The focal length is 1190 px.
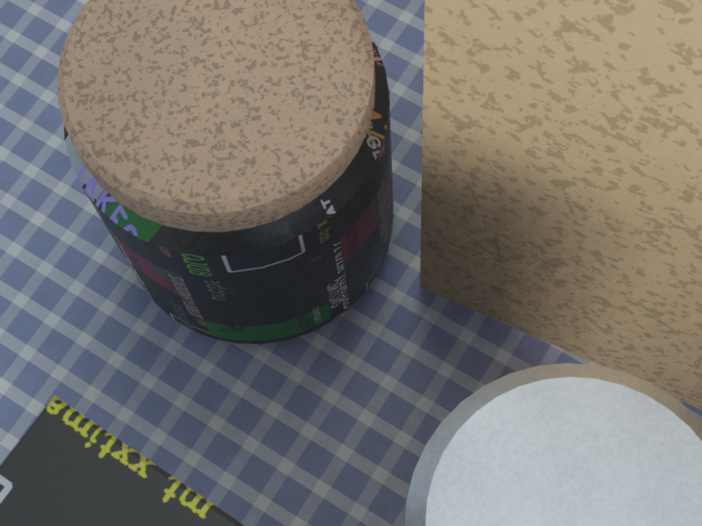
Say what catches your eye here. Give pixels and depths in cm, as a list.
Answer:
- jar [235,155]: 28.2 cm

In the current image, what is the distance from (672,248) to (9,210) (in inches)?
8.64

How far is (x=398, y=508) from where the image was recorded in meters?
0.35

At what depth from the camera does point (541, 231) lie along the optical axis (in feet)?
0.97

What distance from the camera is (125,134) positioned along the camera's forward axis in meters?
0.28

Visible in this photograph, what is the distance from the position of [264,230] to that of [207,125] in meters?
0.03

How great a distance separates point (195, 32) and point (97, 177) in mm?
43

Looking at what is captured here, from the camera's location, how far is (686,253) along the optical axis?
269 mm

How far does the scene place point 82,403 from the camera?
0.36 metres

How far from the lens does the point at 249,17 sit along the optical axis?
11.64 inches

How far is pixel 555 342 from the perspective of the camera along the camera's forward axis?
36.1cm

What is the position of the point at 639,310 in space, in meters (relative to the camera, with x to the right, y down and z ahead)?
(0.075, 0.012, 0.310)

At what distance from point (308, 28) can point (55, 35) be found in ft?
0.50

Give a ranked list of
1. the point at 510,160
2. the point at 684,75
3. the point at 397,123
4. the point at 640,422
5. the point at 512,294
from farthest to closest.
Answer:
the point at 397,123 > the point at 512,294 > the point at 510,160 > the point at 640,422 > the point at 684,75

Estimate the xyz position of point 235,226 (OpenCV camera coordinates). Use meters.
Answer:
(-0.028, -0.009, 0.287)

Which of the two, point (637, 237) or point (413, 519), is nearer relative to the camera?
point (413, 519)

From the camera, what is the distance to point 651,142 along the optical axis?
234 mm

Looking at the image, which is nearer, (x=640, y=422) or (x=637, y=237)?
(x=640, y=422)
